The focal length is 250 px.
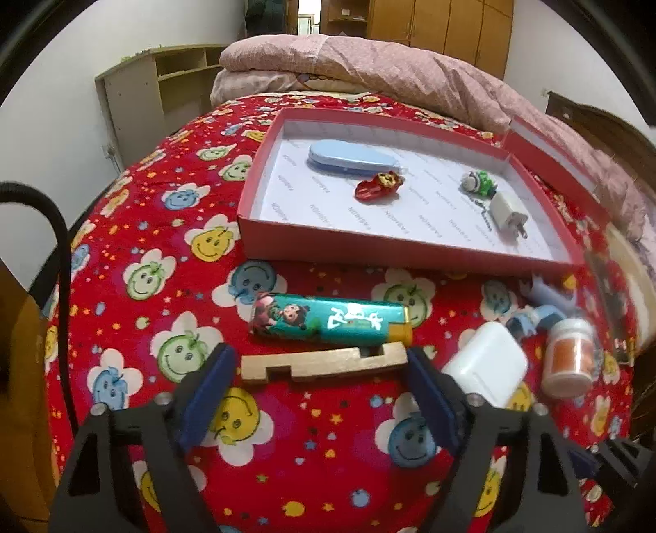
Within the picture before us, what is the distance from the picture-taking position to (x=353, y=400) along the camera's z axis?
10.7cm

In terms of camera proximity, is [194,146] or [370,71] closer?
[194,146]

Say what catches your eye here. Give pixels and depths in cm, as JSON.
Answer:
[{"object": "notched golden wooden block", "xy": [324, 363], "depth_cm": 10.7}, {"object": "red smiley-print bedspread", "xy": [135, 254], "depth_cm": 14.1}, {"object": "shallow red cardboard box", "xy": [394, 246], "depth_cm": 12.3}, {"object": "teal cartoon-printed lighter", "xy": [330, 322], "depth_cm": 11.7}]

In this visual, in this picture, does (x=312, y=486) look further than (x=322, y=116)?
No

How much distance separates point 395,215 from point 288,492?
0.589 ft

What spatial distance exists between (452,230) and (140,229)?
0.235 m

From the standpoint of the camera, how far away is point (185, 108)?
1.359 m

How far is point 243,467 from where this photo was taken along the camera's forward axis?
0.087 meters

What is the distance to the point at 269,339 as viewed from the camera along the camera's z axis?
0.121m

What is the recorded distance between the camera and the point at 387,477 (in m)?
0.085

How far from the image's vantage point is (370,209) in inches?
6.73

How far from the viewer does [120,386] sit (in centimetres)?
9.5

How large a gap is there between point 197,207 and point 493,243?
23.1 cm

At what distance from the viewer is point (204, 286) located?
134 millimetres

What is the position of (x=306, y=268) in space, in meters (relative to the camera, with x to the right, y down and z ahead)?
(-0.007, -0.007, 0.144)

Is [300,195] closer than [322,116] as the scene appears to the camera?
Yes

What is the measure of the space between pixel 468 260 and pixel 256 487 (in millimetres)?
163

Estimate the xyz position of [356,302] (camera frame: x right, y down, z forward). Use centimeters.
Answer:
(1.9, 1.1, 12.3)
